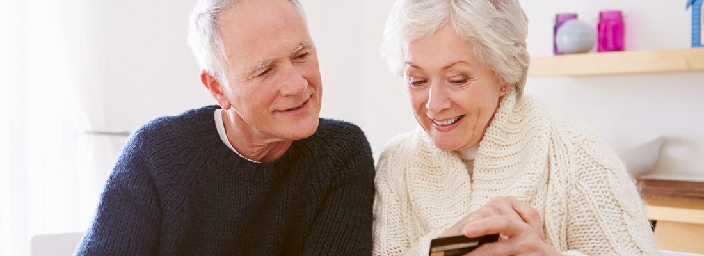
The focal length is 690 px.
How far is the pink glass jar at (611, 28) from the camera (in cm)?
305.7
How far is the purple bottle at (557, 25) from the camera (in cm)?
314.3
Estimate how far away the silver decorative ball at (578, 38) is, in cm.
302.3
